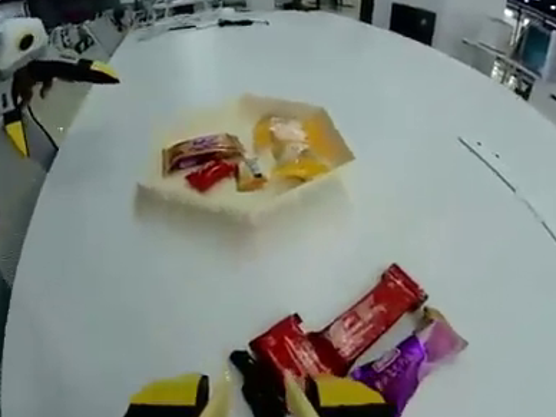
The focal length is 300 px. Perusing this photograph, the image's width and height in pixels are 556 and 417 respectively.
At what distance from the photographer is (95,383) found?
0.145 meters

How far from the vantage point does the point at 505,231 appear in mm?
255

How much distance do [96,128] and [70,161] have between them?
9.2 centimetres

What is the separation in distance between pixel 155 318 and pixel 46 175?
1.083 ft

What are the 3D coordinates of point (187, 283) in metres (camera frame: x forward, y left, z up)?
(0.207, 0.066, -0.053)

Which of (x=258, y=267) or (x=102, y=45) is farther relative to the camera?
(x=102, y=45)

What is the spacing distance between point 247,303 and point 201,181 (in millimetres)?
127

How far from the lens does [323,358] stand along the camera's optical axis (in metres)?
0.157

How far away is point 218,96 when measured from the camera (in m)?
0.461

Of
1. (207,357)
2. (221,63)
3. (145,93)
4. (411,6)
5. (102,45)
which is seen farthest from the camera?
(411,6)

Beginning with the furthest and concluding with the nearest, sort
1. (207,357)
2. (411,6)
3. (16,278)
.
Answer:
(411,6)
(16,278)
(207,357)

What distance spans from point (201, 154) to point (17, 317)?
233 mm

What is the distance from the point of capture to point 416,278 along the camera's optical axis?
0.213m

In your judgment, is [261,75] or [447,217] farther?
[261,75]

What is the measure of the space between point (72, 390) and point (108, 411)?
0.033 metres

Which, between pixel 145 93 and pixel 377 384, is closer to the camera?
pixel 377 384

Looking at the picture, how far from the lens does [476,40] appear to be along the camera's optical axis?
1.890 metres

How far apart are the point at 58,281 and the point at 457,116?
0.617 m

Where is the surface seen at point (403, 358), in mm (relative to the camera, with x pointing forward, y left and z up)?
(152, -76, -87)

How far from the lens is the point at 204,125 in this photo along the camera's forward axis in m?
0.356

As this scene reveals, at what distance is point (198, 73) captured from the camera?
22.22 inches

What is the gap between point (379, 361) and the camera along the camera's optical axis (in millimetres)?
155

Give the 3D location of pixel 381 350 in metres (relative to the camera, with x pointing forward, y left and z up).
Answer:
(0.171, -0.068, -0.089)
